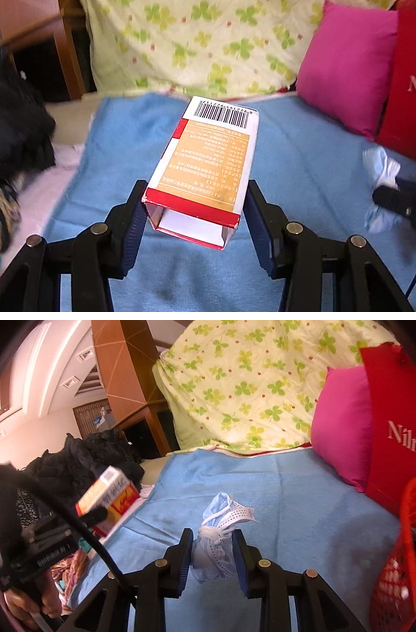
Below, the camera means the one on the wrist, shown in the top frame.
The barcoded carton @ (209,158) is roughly 0.044 m across.
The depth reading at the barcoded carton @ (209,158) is 0.111 m.
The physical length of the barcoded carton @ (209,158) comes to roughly 0.086 m.
